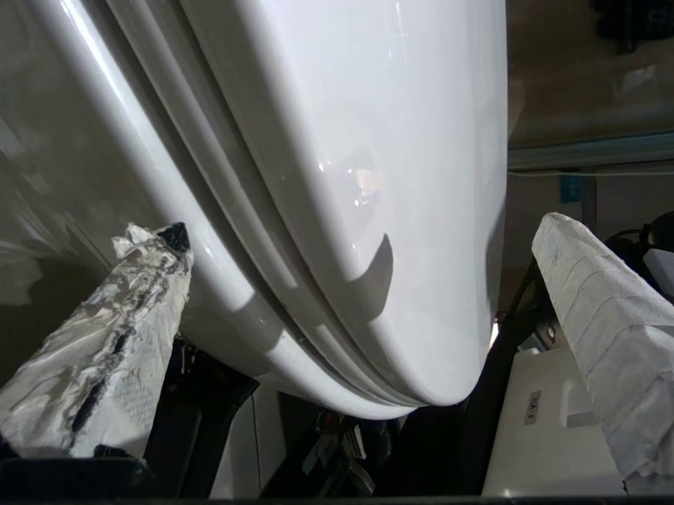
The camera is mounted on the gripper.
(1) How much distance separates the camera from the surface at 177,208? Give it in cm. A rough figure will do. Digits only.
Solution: 13
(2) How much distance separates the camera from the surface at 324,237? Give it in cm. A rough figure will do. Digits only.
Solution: 14
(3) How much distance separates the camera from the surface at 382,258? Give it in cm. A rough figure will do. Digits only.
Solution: 17
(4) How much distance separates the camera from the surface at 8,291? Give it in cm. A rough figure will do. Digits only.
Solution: 47
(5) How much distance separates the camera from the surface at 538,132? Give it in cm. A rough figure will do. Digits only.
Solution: 123
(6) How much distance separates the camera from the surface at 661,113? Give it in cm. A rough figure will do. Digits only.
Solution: 114
